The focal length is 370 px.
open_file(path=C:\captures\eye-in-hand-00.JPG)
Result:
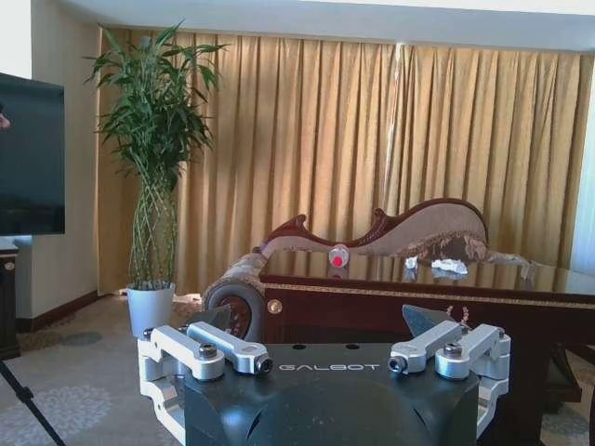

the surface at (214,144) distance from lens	10.4 feet
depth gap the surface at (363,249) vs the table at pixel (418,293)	5.1 feet
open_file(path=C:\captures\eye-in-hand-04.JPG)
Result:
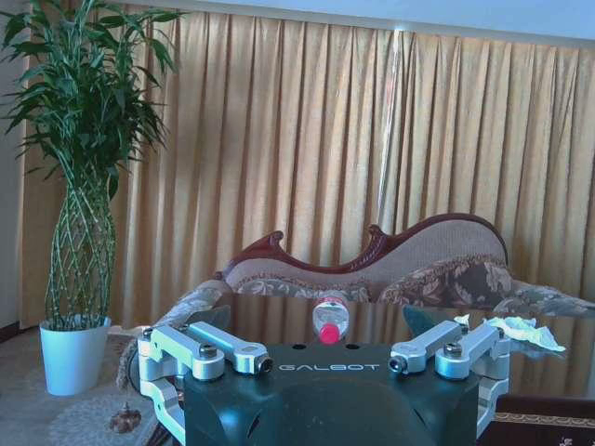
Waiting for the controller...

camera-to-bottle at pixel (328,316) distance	2.1 feet
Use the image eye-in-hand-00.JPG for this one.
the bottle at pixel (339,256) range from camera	3.9 feet
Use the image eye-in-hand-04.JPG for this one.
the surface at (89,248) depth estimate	6.5 feet
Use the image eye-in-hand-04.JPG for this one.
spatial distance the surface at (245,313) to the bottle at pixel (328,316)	0.7 feet
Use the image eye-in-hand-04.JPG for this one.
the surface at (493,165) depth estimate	8.8 feet
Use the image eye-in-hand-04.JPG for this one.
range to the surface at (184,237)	8.6 feet
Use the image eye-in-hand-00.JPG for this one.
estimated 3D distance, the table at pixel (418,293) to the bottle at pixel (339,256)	0.9 feet
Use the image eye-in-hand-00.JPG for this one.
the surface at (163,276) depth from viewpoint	9.0 feet
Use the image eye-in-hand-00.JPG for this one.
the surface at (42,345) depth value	7.6 feet
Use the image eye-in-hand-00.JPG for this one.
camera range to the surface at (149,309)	8.1 feet
